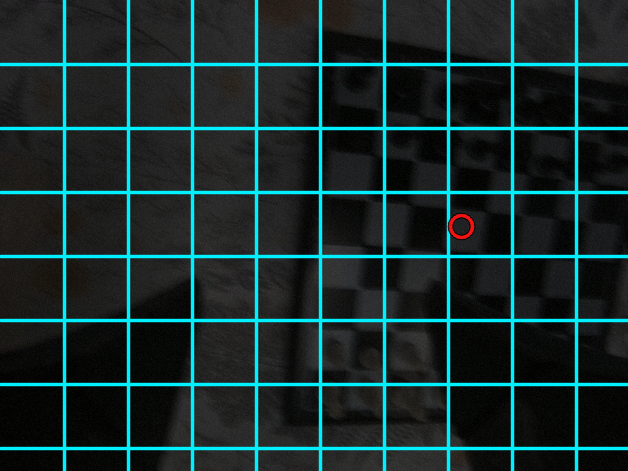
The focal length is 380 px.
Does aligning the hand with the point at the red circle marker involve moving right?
Yes

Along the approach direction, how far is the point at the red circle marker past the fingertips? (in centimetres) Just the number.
11.4

